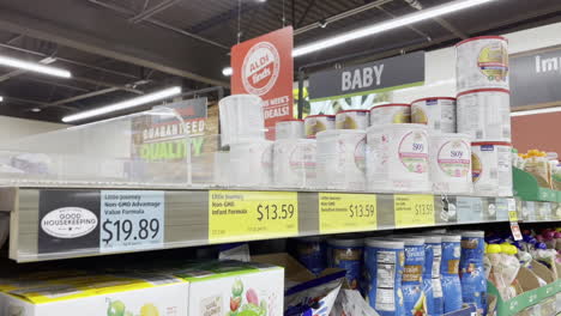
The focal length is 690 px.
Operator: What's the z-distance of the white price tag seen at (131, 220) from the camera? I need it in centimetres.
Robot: 83.3 cm
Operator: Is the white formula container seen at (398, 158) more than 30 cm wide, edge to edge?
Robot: no
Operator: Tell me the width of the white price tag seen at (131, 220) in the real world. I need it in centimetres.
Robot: 7.6 cm
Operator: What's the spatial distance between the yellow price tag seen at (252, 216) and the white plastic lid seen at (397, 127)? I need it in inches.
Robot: 17.9 in
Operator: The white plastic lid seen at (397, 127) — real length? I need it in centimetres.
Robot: 11.6 cm
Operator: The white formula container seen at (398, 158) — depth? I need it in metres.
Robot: 1.289 m
